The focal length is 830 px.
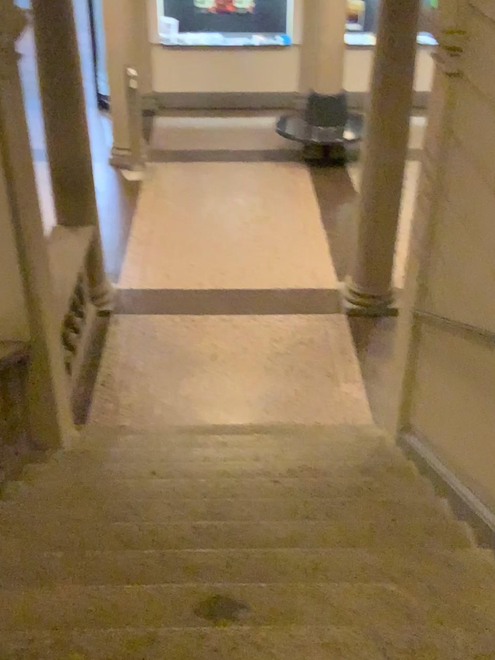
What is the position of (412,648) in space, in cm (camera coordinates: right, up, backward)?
(54, -104, -268)

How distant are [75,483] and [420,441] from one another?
2.00 m

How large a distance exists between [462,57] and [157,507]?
8.75 ft

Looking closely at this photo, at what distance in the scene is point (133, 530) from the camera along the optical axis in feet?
12.6

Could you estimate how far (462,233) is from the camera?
13.3 ft

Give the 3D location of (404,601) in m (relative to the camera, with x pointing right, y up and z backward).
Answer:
(0.58, -1.00, -3.04)

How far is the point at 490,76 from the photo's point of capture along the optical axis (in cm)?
363

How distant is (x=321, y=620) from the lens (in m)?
2.89

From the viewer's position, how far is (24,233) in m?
4.69

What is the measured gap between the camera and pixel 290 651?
2648 mm

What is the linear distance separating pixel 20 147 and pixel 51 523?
2.03 m

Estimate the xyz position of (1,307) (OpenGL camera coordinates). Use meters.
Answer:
(-1.42, 0.13, -4.79)

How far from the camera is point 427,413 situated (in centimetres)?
472

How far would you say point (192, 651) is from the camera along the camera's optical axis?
8.67 feet

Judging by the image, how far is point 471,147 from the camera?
3.92 m
